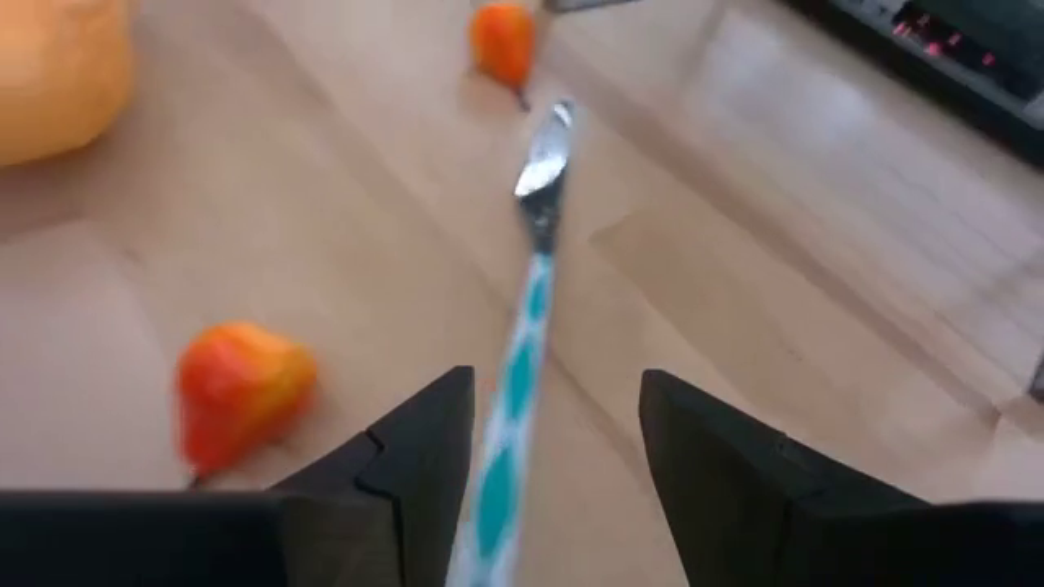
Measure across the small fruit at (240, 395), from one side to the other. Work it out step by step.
True size ≈ 3.0 cm
Edge pixels: (202, 333), (268, 440)
Apparent size = sqrt((268 - 202)^2 + (440 - 333)^2) = 126 px
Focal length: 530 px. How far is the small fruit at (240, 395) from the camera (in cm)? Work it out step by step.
Depth = focal length * true size / apparent size = 530 * 3.0 / 126 = 12.6 cm
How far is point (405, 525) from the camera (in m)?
0.062
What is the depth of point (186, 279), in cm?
15.4
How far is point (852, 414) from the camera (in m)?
0.188
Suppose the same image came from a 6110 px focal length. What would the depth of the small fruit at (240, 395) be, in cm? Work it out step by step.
Depth = focal length * true size / apparent size = 6110 * 3.0 / 126 = 145.5 cm
